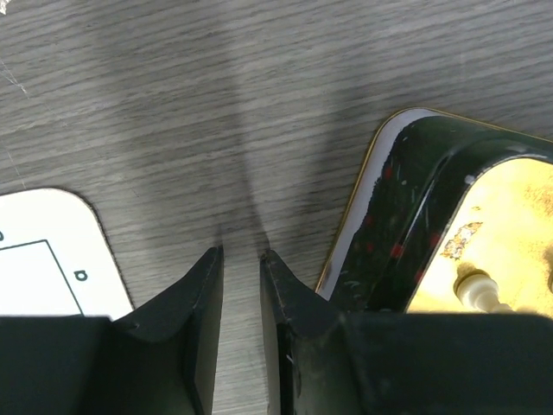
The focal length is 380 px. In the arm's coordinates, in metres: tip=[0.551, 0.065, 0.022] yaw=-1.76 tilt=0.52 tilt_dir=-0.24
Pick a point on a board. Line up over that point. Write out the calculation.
Board: pixel (5, 255)
Going straight down, the gripper lands at: (239, 254)
Offset right in the image: about -0.094 m
Offset up in the image: about 0.001 m
Image right, in the arm's axes = (cos(yaw), sin(yaw)) = (cos(-1.76), sin(-1.76)) = (-0.188, -0.982)
Image up, in the arm's axes = (-sin(yaw), cos(yaw)) = (0.982, -0.188)
Move = offset right * image right + offset up * image up = -0.094 * (-0.188, -0.982) + 0.001 * (0.982, -0.188) = (0.019, 0.092) m
New position = tip + move = (0.551, 0.065) + (0.019, 0.092) = (0.570, 0.157) m
Distance to move = sqrt(0.019^2 + 0.092^2) = 0.094 m
Lined up before the move (within 0.02 m)? 0.094 >= 0.02, so no
